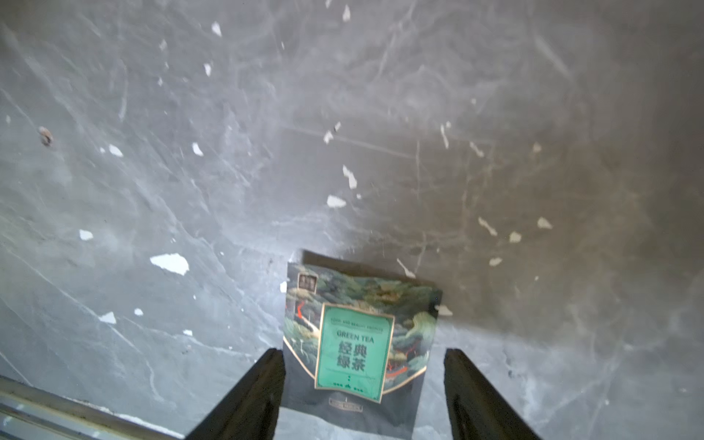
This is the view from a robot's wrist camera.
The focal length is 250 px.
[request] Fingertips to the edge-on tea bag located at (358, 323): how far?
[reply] 33 mm
